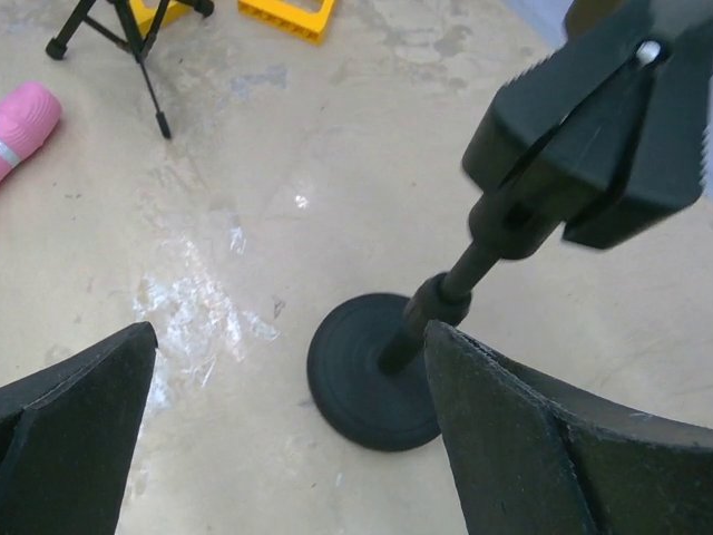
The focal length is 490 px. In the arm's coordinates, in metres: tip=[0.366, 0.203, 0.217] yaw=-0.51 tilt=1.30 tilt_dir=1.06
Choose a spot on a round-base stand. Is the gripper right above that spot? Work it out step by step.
Round-base stand: pixel (375, 406)
Where the gripper would land: (294, 453)
Gap right in the picture ≈ 0.055 m
Gap up in the picture ≈ 0.027 m
Picture right, in the arm's axes = (cos(yaw), sin(yaw)) = (cos(-0.51), sin(-0.51)) = (0.873, -0.488)
Picture up, in the arm's axes = (-sin(yaw), cos(yaw)) = (0.488, 0.873)
Move = gap right · picture right + gap up · picture up = 0.055 · (0.873, -0.488) + 0.027 · (0.488, 0.873) = (0.061, -0.003) m
Target = tip + move = (0.366, 0.203) + (0.061, -0.003) = (0.427, 0.200) m
Distance to move = √(0.061² + (-0.003)²) = 0.061 m
Lined up (within 0.02 m)? 0.061 ≥ 0.02, so no
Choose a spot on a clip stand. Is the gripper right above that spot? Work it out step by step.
Clip stand: pixel (136, 45)
Where the gripper would land: (294, 453)
Gap right in the picture ≈ -0.140 m
Gap up in the picture ≈ 0.342 m
Picture right, in the arm's axes = (cos(yaw), sin(yaw)) = (cos(-0.51), sin(-0.51)) = (0.873, -0.488)
Picture up, in the arm's axes = (-sin(yaw), cos(yaw)) = (0.488, 0.873)
Move = gap right · picture right + gap up · picture up = -0.140 · (0.873, -0.488) + 0.342 · (0.488, 0.873) = (0.045, 0.367) m
Target = tip + move = (0.366, 0.203) + (0.045, 0.367) = (0.411, 0.570) m
Distance to move = √(0.045² + 0.367²) = 0.370 m
Lined up (within 0.02 m)? 0.370 ≥ 0.02, so no
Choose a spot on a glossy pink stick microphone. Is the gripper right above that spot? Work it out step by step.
Glossy pink stick microphone: pixel (21, 119)
Where the gripper would land: (294, 453)
Gap right in the picture ≈ -0.222 m
Gap up in the picture ≈ 0.253 m
Picture right, in the arm's axes = (cos(yaw), sin(yaw)) = (cos(-0.51), sin(-0.51)) = (0.873, -0.488)
Picture up, in the arm's axes = (-sin(yaw), cos(yaw)) = (0.488, 0.873)
Move = gap right · picture right + gap up · picture up = -0.222 · (0.873, -0.488) + 0.253 · (0.488, 0.873) = (-0.070, 0.329) m
Target = tip + move = (0.366, 0.203) + (-0.070, 0.329) = (0.296, 0.532) m
Distance to move = √((-0.070)² + 0.329²) = 0.336 m
Lined up (within 0.02 m)? 0.336 ≥ 0.02, so no
